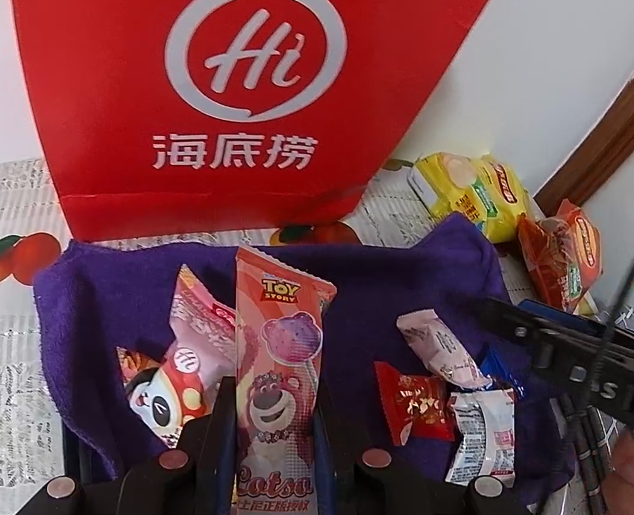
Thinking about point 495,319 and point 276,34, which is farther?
point 495,319

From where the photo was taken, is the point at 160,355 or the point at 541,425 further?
the point at 541,425

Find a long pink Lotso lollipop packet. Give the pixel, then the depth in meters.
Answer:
(279, 418), 0.094 meters

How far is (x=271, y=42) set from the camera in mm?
149

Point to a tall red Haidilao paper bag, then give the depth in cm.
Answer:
(243, 57), 15.2 cm

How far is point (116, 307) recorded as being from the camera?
198 millimetres

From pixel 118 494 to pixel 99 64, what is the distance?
0.545 feet

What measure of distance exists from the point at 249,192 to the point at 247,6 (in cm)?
13.2

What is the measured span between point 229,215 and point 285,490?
0.683 ft

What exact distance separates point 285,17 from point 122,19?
70mm

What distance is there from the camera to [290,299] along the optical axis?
4.45 inches

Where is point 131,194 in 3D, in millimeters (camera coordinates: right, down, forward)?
(-116, -42, 212)

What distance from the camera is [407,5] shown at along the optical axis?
146 mm

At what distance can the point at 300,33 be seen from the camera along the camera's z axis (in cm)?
14.9

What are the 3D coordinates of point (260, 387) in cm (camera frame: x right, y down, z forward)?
(-1.6, 3.6, 9.8)

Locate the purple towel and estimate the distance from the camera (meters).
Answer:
(110, 310), 0.195 meters

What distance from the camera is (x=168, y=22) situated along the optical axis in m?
0.125

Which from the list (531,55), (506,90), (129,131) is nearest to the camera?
(129,131)

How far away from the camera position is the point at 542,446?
0.741ft

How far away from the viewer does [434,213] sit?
374 mm
